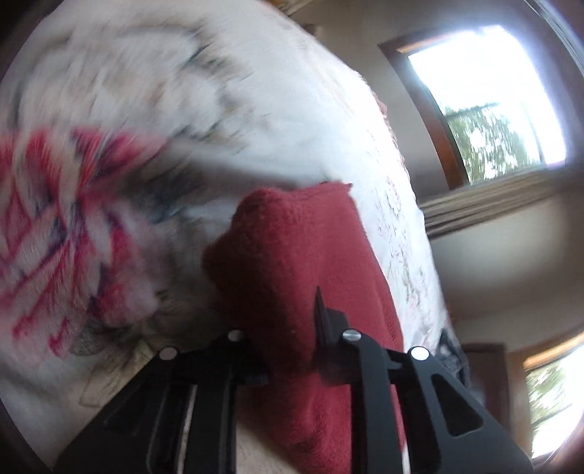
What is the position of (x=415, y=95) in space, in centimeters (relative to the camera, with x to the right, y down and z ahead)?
(101.0, -118.9, 136.0)

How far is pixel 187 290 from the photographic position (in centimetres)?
8.5

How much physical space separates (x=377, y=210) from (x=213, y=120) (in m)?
0.44

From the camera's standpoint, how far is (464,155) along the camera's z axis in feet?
4.53

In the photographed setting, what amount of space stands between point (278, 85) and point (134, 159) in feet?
0.67

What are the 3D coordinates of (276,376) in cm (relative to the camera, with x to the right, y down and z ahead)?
(-0.7, 5.4, 7.6)

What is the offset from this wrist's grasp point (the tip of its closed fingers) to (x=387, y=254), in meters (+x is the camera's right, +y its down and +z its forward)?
(0.201, -0.005, 0.323)

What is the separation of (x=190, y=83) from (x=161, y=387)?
0.16m

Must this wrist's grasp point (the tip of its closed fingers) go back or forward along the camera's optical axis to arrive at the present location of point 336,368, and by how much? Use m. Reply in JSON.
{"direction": "back", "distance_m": 0.060}

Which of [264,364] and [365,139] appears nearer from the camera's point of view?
[264,364]

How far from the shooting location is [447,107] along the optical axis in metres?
1.33

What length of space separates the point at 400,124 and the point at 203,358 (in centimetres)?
195.5

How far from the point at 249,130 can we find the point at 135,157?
0.09m

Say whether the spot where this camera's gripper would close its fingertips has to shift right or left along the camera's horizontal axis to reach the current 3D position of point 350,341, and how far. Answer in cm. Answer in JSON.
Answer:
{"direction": "right", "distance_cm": 1.9}

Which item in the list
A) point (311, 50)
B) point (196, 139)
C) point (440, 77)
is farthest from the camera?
point (440, 77)

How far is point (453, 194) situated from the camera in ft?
4.37

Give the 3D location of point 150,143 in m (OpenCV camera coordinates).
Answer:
(-0.066, -0.044, 0.081)

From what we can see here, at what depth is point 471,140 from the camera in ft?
4.32

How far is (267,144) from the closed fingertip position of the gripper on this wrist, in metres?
0.12

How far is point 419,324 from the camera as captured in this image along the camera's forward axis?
0.55 meters

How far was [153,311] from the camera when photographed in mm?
71

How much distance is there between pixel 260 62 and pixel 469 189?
1.73 metres

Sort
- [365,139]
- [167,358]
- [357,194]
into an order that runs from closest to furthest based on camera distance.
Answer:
[167,358] → [357,194] → [365,139]

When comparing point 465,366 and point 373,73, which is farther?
point 373,73

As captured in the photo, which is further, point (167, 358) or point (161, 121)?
point (161, 121)

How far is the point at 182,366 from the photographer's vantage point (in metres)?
0.06

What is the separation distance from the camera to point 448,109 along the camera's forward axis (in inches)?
52.31
